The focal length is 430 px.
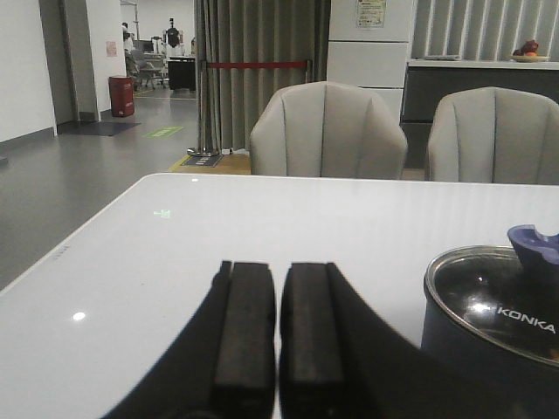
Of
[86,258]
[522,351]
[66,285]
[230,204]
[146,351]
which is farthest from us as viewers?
[230,204]

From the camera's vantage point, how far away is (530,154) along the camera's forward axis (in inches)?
51.40

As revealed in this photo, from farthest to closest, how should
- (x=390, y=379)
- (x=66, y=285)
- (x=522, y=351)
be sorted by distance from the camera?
(x=66, y=285), (x=522, y=351), (x=390, y=379)

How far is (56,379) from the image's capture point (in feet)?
1.204

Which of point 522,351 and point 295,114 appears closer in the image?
point 522,351

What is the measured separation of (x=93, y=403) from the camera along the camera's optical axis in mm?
343

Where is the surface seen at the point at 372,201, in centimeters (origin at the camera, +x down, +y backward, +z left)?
(2.1, -79.8, -17.2)

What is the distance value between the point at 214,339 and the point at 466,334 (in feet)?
0.870

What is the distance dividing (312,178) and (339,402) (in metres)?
0.846

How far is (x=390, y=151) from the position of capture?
129.0 centimetres

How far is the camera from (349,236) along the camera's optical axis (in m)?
0.652

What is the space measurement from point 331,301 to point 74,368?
363 mm

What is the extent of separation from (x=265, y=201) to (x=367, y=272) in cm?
28.7

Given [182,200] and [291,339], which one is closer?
[291,339]

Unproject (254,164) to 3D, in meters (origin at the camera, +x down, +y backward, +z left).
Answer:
(-0.079, -1.312, 0.079)

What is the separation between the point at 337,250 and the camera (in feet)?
1.982

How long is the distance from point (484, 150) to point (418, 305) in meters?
1.013

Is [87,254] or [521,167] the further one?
[521,167]

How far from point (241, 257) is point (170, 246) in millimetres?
103

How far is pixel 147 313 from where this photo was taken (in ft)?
1.490

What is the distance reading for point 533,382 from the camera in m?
0.272

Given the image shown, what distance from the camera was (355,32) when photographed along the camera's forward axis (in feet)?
9.979

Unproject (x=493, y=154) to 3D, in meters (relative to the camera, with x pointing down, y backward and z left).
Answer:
(-0.110, -1.345, -0.663)
